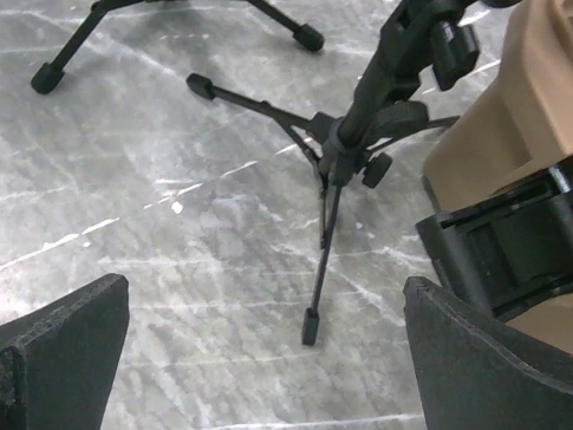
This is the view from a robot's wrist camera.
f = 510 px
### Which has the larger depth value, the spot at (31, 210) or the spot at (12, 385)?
The spot at (31, 210).

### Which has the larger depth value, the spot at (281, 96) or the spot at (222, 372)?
The spot at (281, 96).

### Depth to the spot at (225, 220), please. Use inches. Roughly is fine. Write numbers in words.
Thirteen inches.

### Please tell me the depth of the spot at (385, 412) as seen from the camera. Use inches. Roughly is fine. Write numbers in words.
Thirteen inches.

